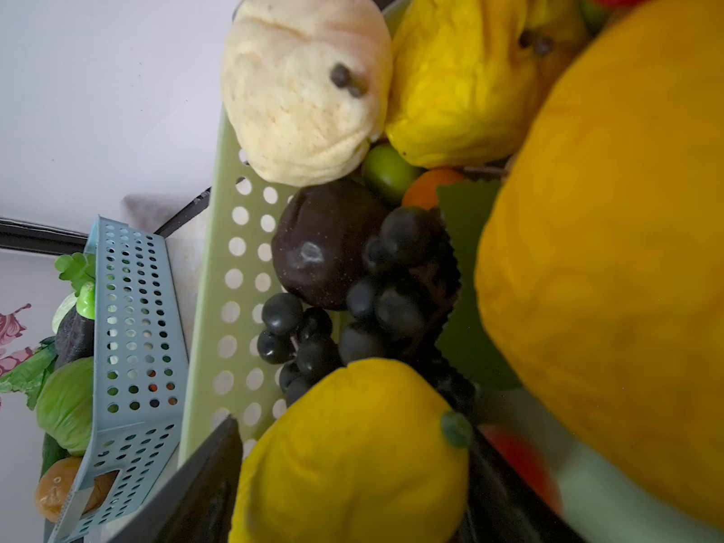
In the actual world, the dark plum seen at x=319, y=245 is how far from the green basket seen at x=221, y=282? Use a full sentence.

The straight-line distance between the dark plum seen at x=319, y=245 and the green basket seen at x=221, y=282 is 5.3 cm.

Give the depth of the green basket seen at x=221, y=282 relative to the camera. Use a full sentence.

Along the camera's viewing axis, the green basket seen at x=221, y=282 is 14.0 cm out.

Tell me how far into the scene the dark plum seen at x=319, y=245 sits, measured from the camera. Use a full sentence.

The z-distance from the camera to the dark plum seen at x=319, y=245 is 12.6 cm.

Which sits in front relative to the camera, the yellow lemon seen at x=343, y=469 or the surface at x=340, y=250? Use a full sentence.

Comparing the yellow lemon seen at x=343, y=469 with the surface at x=340, y=250, the nearer to the camera is the yellow lemon seen at x=343, y=469.

how far away is the cream fruit seen at x=305, y=94 from the camera in this shot
Use a full sentence.

The camera sees the cream fruit seen at x=305, y=94 at a depth of 8.4 cm.

Distance, the yellow lemon seen at x=343, y=469 to the surface at x=369, y=445? Use a full sentence.

Going straight from the yellow lemon seen at x=343, y=469 to the surface at x=369, y=445 covers 0.7 cm.

